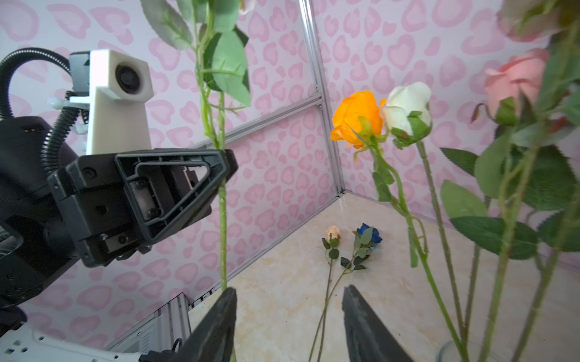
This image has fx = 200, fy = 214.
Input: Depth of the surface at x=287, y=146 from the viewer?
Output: approx. 778 mm
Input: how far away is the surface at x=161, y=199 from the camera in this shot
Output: approx. 153 mm
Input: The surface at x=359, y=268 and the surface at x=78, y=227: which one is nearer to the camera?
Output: the surface at x=78, y=227
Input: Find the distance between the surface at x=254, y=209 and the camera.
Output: approx. 757 mm
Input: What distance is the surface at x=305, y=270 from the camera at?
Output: approx. 605 mm
